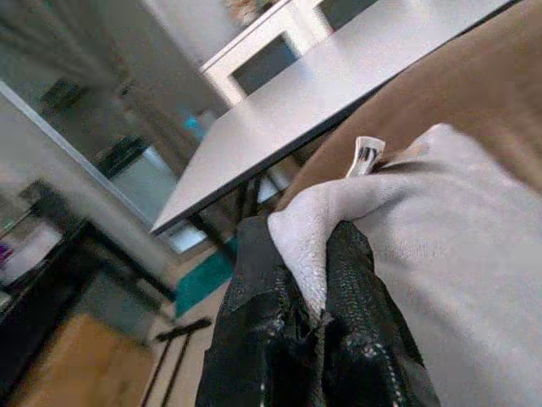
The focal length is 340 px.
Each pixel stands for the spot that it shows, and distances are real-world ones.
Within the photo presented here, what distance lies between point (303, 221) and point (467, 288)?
6.1 cm

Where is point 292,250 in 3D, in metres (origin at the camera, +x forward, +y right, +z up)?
(0.069, 0.004, -0.010)

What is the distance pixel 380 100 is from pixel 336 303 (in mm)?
458

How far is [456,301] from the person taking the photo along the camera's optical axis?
9.6 cm

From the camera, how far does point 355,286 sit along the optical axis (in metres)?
0.06

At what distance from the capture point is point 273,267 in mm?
66

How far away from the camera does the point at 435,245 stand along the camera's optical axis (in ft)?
0.37

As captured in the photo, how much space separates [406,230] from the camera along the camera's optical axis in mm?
112

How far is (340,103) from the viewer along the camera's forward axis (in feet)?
1.89

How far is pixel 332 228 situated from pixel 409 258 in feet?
0.14

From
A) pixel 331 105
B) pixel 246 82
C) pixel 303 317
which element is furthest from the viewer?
pixel 246 82

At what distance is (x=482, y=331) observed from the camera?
3.49 inches

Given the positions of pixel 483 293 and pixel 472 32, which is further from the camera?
pixel 472 32

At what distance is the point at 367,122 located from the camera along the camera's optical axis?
0.46 m

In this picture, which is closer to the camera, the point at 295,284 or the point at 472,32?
the point at 295,284

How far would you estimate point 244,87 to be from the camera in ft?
3.83

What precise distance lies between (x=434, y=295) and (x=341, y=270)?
49mm

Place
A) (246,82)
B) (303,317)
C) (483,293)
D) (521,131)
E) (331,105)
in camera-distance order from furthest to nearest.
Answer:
(246,82) → (331,105) → (521,131) → (483,293) → (303,317)

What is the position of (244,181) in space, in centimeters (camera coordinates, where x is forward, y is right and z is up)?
(64.7, -5.2, 3.5)

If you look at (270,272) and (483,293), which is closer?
(270,272)

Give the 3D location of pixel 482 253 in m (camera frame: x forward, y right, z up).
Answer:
(0.113, 0.069, -0.017)

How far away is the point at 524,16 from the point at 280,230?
0.50 m
